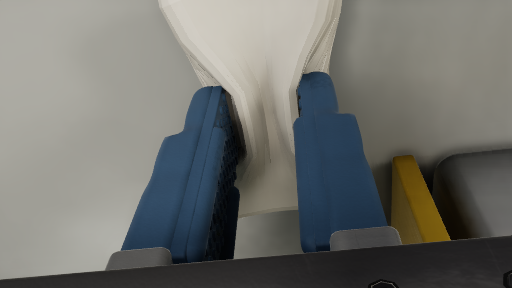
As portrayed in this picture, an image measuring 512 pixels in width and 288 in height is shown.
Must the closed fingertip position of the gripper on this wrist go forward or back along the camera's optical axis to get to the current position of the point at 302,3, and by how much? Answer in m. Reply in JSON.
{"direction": "back", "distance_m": 0.027}

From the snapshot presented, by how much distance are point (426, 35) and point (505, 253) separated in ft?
0.54

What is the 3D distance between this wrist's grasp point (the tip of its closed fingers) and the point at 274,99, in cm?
0.8

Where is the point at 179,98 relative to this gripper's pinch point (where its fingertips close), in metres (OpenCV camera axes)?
(-0.044, -0.014, 0.077)

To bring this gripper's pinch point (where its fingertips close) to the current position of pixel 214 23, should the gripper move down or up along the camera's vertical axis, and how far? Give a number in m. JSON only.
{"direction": "up", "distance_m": 0.026}

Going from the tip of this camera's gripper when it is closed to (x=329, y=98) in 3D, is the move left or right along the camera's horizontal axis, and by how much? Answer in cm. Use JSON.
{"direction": "right", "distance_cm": 1.8}

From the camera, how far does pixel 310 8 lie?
4.97 inches

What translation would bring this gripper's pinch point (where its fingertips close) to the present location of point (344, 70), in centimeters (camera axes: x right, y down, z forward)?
(4.0, -2.6, 6.4)

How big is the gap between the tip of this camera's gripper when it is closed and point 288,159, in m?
0.02

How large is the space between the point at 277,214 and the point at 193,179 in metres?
0.17

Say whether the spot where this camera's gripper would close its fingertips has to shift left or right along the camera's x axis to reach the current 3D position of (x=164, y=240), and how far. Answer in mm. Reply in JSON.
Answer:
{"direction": "left", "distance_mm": 22}

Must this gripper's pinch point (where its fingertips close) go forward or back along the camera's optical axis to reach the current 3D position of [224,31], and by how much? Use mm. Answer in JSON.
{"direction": "back", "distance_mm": 18}

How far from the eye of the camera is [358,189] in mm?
91

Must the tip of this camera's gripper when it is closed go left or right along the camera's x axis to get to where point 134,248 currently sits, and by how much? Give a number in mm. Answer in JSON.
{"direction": "left", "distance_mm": 28}

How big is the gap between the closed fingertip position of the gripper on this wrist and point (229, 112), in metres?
0.01

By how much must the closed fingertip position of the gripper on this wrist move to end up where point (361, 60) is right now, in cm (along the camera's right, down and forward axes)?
(4.8, -3.1, 6.1)

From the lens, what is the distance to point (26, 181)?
0.874ft

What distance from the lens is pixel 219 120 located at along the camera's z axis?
5.14 inches

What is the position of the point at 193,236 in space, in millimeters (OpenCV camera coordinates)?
(-13, 19, 90)

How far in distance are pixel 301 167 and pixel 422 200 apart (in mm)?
132
